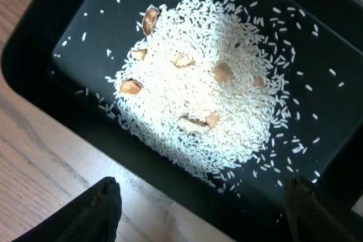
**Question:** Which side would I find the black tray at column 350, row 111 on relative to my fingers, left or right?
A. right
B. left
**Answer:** A

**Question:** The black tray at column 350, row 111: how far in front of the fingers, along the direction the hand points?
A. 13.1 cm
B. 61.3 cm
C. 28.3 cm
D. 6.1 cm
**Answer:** A

